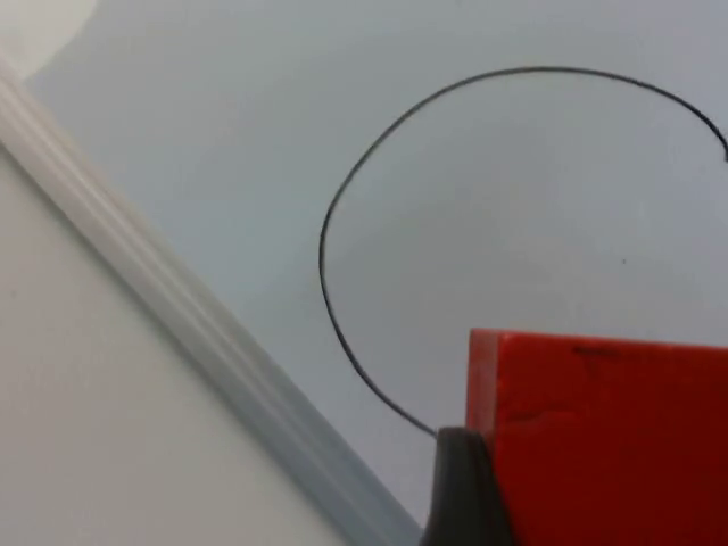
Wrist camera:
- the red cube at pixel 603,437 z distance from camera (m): 0.099
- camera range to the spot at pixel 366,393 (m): 0.199
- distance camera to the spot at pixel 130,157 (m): 0.213
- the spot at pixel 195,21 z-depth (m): 0.215
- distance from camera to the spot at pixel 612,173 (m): 0.197
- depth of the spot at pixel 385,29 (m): 0.208
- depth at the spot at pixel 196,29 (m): 0.215
